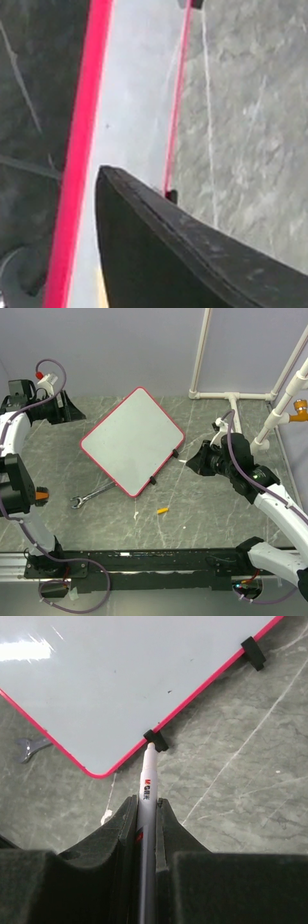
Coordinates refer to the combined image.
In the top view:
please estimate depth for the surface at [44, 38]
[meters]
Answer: 0.427 m
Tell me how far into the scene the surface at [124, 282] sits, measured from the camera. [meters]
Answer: 0.129 m
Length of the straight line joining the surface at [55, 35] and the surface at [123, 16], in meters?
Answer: 0.204 m
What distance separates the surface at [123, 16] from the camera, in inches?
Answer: 9.4 in
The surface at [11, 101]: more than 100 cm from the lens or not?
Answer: no
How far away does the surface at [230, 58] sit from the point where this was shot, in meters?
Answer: 0.585 m
